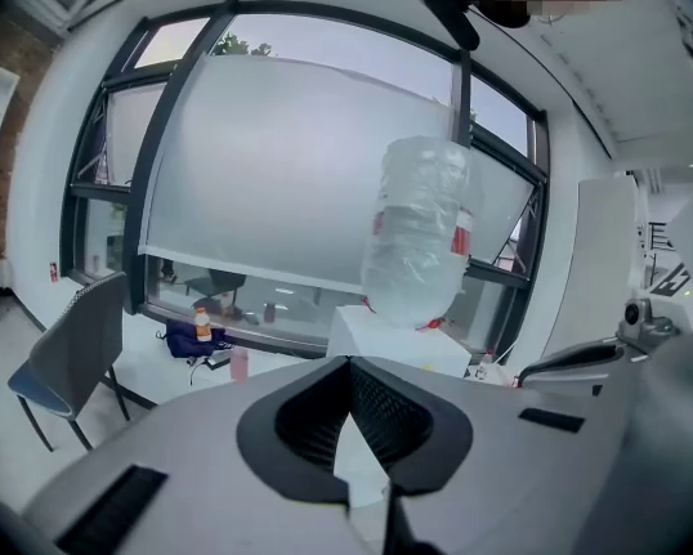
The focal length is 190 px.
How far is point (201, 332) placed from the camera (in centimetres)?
82.2

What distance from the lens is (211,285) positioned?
0.969 m

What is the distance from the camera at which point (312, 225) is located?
93.8 cm

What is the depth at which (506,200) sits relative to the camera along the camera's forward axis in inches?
43.03

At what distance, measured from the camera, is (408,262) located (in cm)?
38.0

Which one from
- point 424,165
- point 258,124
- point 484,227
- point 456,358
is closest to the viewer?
point 424,165

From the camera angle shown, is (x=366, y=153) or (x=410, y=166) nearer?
(x=410, y=166)

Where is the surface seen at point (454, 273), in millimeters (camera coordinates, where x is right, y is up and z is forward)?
(242, 6, 404)

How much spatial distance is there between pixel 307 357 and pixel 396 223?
34.95 inches

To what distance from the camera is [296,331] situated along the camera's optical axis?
1099mm

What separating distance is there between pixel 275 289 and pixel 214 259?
35.9 cm

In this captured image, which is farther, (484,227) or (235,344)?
(484,227)

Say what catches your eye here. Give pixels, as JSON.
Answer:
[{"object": "big window", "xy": [253, 174]}]

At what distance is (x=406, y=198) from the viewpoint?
374 mm

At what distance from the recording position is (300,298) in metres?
1.053

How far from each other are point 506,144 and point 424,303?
54.16 inches

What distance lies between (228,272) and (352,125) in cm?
101.5

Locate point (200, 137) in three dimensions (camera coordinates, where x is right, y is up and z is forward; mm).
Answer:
(-790, 728, 742)
